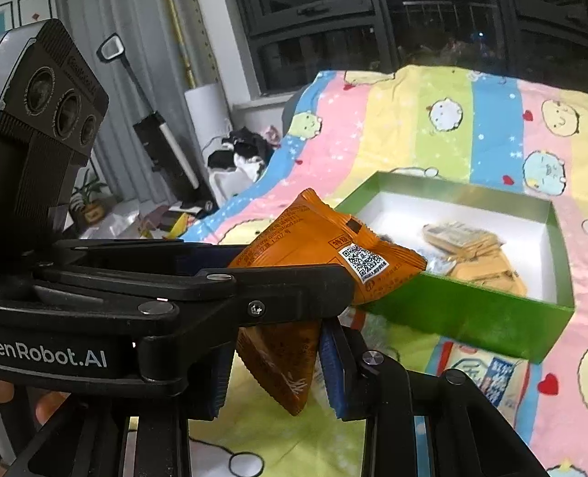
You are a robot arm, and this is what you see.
In camera coordinates, the white-and-blue packet seen at 483,371 has a depth of eighteen centimetres.
From the viewpoint of this photo, the green box seen at 475,321 is nineteen centimetres away.
Comparing the surface at 517,235 and the surface at 209,218, the smaller distance from the camera belongs to the surface at 517,235.
Between the surface at 284,463 and the surface at 178,20, the one lying at greater depth is the surface at 178,20.
